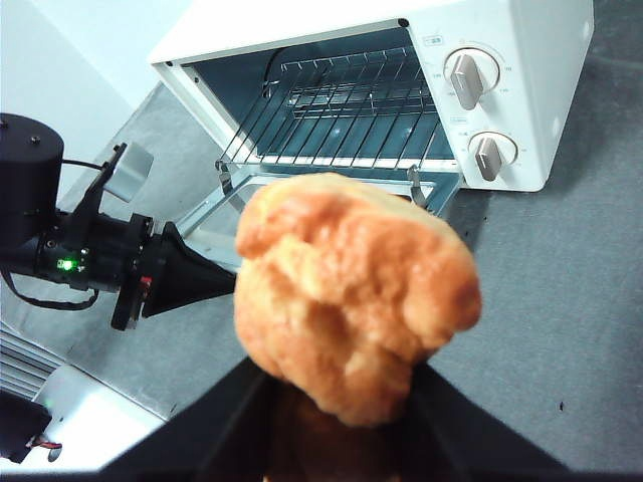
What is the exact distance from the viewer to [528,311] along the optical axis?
35.0 cm

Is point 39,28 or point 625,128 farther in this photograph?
point 39,28

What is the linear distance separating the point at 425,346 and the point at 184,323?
0.47 meters

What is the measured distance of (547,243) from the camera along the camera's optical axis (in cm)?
37.5

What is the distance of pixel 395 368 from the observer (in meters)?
0.08

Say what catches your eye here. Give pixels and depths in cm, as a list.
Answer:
- golden braided bread (352, 290): 8.1 cm
- open oven (532, 100): 31.0 cm

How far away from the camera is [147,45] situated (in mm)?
1266

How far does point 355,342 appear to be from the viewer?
0.271 feet

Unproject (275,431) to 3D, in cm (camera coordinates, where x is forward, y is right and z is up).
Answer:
(9.4, -1.1, -4.0)

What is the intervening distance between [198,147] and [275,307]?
705 millimetres

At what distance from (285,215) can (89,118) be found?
5.453 ft

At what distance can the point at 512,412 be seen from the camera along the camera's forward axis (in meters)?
0.32

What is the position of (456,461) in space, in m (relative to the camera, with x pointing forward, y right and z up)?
(0.068, 0.019, -0.033)

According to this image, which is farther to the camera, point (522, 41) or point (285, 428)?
point (522, 41)

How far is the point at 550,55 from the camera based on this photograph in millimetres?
328

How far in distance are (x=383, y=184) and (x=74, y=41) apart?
1361 millimetres

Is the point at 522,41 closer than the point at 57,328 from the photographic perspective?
Yes

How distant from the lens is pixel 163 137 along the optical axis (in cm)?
81.8
